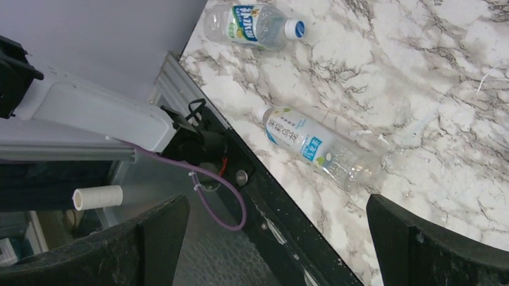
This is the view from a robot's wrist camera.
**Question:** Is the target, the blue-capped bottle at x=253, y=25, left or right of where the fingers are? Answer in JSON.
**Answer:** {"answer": "left"}

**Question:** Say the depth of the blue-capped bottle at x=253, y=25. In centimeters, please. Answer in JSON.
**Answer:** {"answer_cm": 48.2}

